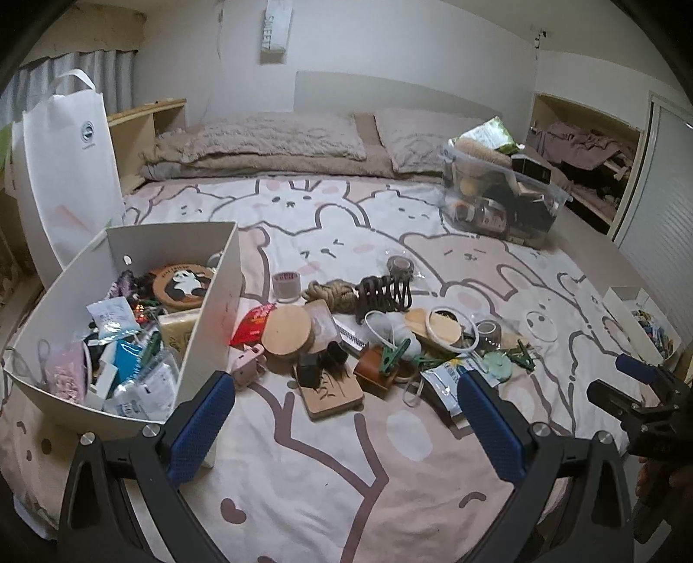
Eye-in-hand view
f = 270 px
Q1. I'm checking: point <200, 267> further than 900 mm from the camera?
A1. No

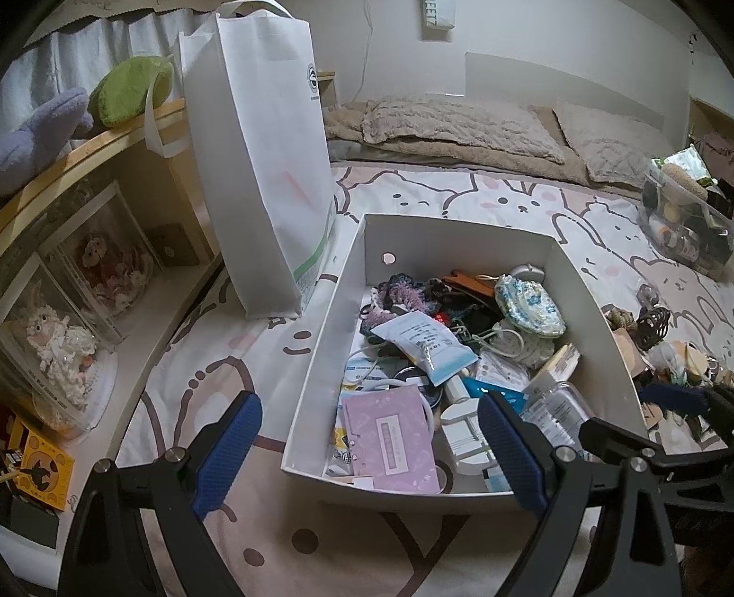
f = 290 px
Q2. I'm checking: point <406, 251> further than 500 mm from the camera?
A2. No

